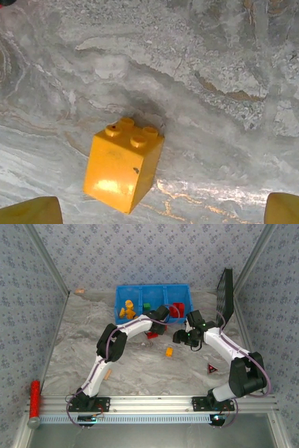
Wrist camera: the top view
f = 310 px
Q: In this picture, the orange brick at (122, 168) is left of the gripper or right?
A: left
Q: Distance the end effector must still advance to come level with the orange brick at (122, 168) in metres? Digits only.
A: 0.064
